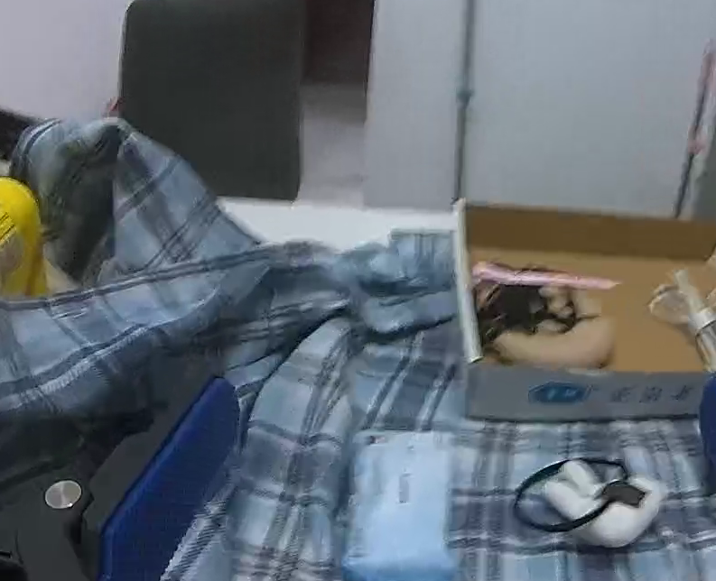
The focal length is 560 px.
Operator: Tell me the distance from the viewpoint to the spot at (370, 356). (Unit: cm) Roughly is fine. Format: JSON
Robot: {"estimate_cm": 33}
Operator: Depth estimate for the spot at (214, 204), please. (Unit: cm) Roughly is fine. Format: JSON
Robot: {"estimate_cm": 33}
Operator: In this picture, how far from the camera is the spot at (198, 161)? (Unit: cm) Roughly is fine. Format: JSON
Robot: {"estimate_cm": 106}
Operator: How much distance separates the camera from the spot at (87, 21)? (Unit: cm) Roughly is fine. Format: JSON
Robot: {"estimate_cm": 189}
